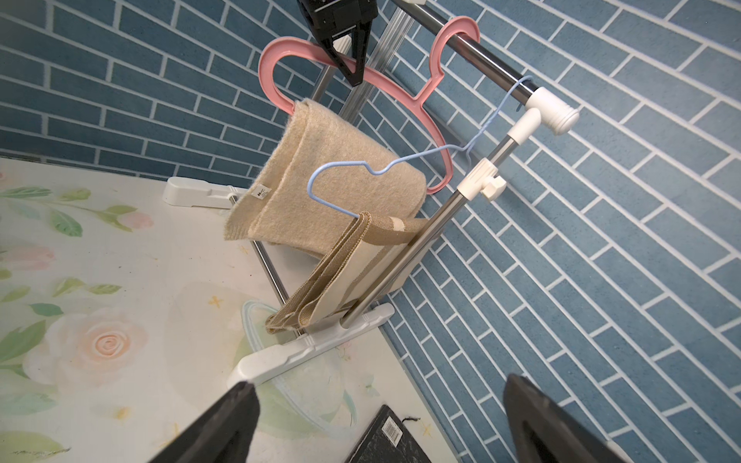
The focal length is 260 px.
**Question:** Looking at the image, how far left or right of the fingertips is the striped cloth at (x=341, y=273)?
1) 4.3 cm left
2) 4.3 cm right
**Answer:** 1

**Question:** What is the depth value of the striped cloth at (x=341, y=273)?
1) 33.2 cm
2) 15.1 cm
3) 6.9 cm
**Answer:** 1

